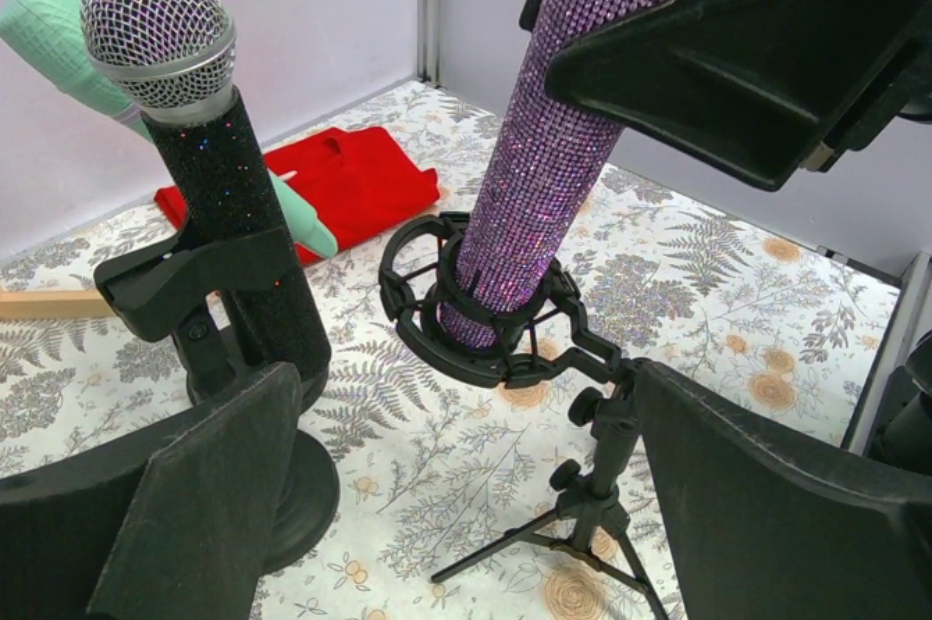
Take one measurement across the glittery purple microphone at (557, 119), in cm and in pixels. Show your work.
True size ≈ 3.7 cm
Edge pixels: (512, 96), (612, 148)
Apparent size = sqrt((612 - 512)^2 + (148 - 96)^2) = 113 px
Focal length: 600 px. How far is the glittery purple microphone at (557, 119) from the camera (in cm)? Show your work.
Distance from the camera = focal length * true size / apparent size = 600 * 3.7 / 113 = 19.6 cm
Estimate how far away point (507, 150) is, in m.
0.203
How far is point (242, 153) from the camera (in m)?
0.254
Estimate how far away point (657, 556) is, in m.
0.409
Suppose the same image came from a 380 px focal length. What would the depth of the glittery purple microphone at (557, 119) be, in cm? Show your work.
Distance from the camera = focal length * true size / apparent size = 380 * 3.7 / 113 = 12.4 cm
